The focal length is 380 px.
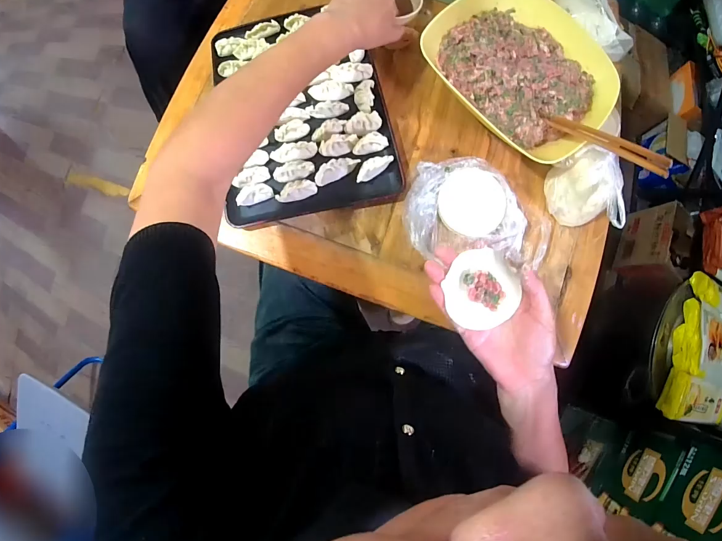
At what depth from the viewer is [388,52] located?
47.6cm

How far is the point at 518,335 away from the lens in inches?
13.31

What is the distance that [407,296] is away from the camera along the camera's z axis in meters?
0.46

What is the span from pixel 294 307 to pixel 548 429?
0.38 m

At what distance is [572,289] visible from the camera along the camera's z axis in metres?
0.46

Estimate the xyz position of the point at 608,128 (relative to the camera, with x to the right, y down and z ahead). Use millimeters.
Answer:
(376, -203, 448)

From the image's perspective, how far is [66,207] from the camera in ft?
3.73

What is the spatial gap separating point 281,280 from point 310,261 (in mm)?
110

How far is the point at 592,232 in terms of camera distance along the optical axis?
0.45 metres

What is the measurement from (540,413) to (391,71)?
0.47 meters

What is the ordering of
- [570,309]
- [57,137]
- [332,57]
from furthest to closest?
1. [57,137]
2. [570,309]
3. [332,57]

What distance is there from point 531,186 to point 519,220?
6.1cm

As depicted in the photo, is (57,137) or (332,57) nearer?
(332,57)

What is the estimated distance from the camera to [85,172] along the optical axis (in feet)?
3.75

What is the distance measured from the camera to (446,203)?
0.45 metres

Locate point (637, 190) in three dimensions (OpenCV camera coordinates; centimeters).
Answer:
(101.7, -27.2, 108.4)

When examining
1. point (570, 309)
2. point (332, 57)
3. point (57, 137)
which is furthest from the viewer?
point (57, 137)

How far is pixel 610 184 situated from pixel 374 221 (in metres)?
0.30

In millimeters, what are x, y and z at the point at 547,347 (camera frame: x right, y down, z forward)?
(178, 74, 325)

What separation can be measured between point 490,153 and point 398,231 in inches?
6.50

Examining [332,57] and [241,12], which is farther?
[241,12]

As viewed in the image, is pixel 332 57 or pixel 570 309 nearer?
pixel 332 57

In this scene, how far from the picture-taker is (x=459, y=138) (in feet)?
1.52
